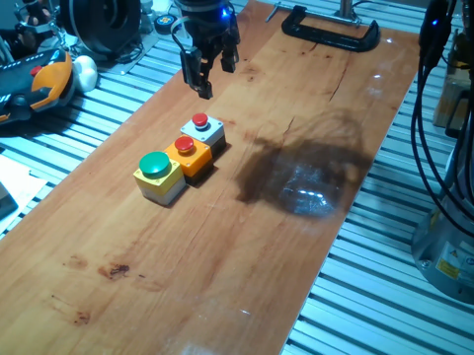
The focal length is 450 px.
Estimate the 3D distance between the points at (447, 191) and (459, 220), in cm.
5.0
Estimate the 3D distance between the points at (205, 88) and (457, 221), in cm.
47.0
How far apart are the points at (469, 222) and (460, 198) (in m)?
0.038
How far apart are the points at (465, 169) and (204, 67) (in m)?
0.453
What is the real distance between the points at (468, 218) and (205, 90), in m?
0.479
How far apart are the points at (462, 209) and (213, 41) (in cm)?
48.3
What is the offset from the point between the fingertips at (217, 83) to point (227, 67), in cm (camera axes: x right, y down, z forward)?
1.6, -3.5, 2.1
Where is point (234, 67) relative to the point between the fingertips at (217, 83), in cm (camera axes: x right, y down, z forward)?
3.0, -3.3, 1.6
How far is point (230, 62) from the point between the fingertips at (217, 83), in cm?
4.8
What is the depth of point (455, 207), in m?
0.694
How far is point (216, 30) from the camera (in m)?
0.728
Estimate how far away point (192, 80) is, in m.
0.764
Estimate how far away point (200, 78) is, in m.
0.775
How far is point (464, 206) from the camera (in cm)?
68.1
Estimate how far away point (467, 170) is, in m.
0.692
